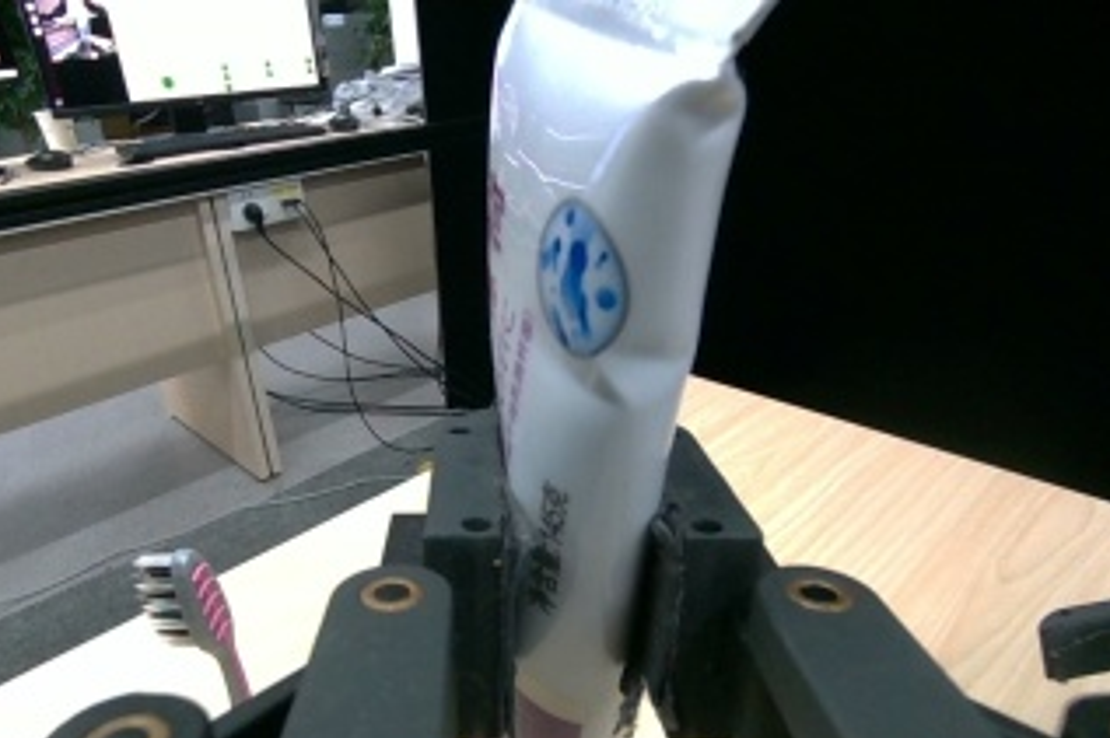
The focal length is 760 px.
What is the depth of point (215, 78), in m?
1.682
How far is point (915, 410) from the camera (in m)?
1.062
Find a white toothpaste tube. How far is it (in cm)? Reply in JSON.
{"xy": [618, 89], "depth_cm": 5.9}
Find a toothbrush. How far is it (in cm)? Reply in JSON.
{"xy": [183, 603], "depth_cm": 18.9}
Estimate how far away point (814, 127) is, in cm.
103.3
